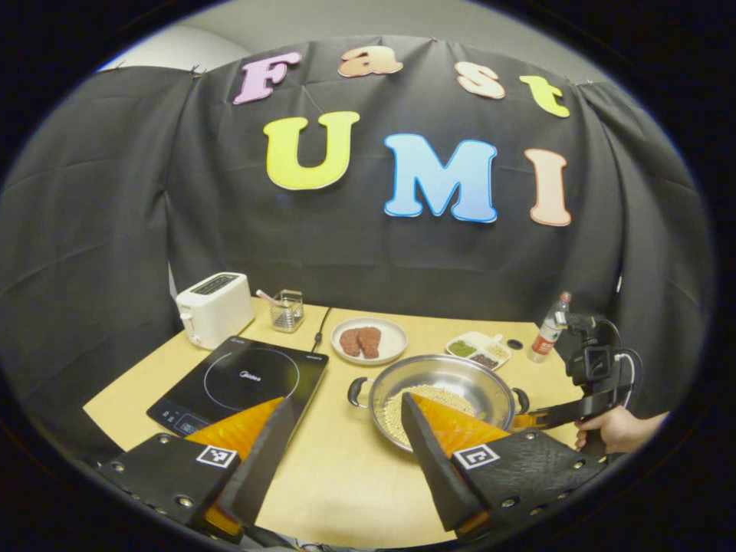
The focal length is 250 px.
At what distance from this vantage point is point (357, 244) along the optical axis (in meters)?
0.846

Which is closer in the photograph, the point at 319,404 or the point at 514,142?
the point at 319,404

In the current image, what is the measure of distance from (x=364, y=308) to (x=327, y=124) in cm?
78.9

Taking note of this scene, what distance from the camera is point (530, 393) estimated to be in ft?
1.500

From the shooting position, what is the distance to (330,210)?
81.5 centimetres

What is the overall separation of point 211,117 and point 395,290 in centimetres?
119.2

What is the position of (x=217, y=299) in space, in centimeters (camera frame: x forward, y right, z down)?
(57.9, -41.2, 7.1)

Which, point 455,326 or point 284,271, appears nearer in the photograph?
point 455,326

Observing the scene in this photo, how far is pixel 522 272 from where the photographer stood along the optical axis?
0.792 metres

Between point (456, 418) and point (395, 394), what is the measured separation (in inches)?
15.11

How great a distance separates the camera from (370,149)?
2.380ft

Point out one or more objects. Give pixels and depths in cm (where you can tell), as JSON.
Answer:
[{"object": "black induction cooktop", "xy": [241, 376], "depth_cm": 44.8}, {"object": "wooden table", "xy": [333, 475]}]

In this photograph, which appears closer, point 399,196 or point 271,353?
point 271,353

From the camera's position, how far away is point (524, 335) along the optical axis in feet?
2.417

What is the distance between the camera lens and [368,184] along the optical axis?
769 mm

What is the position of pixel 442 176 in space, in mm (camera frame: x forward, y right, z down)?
(728, 253, -373)

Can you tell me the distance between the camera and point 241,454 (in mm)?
69

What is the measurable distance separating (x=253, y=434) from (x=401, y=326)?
29.02 inches
